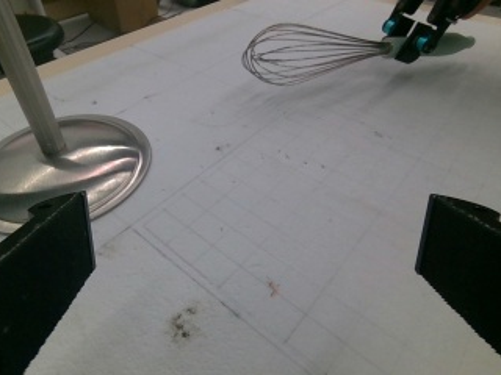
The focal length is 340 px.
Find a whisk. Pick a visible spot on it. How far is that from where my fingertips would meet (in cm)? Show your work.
Where the fingertips would meet: at (250, 210), depth ≈ 11.4 cm
Whisk: at (293, 52), depth ≈ 44.1 cm
Forward = object depth − fingertip depth = 44.1 − 11.4 = 32.7 cm
Right of the fingertips ≈ 8.5 cm
Down from the fingertips ≈ -18.4 cm
Distance = √(forward² + right² + down²) = √(32.7² + 8.5² + (-18.4)²) = 38.5 cm
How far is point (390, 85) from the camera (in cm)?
37.4
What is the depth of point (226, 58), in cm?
42.9
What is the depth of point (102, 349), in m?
0.177
